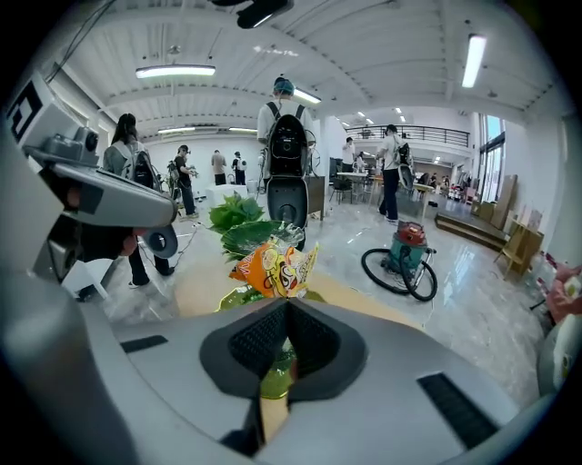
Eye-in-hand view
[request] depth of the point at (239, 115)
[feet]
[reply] 12.2 feet
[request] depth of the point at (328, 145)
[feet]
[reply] 13.4 feet
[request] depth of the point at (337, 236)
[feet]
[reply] 6.0 feet
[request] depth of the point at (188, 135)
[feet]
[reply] 12.6 feet
